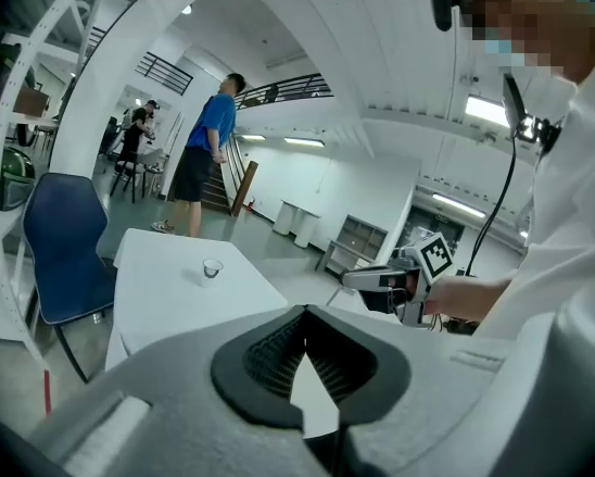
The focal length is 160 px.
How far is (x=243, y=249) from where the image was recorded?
7.196 feet

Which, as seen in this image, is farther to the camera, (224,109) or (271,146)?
(271,146)

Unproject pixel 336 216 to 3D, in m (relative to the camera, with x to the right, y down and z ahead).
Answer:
(0.861, -0.484, 3.569)

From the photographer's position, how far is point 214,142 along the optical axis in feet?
3.67

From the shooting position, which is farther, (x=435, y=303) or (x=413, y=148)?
(x=413, y=148)

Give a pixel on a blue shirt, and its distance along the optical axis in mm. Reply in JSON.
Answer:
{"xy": [218, 117], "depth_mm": 1039}

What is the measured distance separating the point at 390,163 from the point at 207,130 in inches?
134.10

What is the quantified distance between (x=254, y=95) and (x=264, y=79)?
1.09 metres

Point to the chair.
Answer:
(65, 250)

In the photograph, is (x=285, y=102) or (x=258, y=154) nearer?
(x=285, y=102)

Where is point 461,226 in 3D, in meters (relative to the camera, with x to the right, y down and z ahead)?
(4.973, -0.274, 3.618)

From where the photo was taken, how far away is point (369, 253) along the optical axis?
305.2 cm

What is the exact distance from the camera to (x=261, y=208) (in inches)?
189.62

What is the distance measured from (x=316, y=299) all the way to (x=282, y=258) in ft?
2.59

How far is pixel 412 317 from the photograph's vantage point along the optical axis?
233 mm

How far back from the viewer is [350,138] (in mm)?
3196

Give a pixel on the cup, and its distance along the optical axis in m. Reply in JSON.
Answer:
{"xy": [212, 267], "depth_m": 0.576}

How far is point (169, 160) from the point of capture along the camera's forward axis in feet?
7.83

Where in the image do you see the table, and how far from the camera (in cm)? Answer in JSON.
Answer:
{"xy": [169, 304], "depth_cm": 43.2}

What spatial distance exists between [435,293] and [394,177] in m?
3.53

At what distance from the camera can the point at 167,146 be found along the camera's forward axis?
2587 millimetres
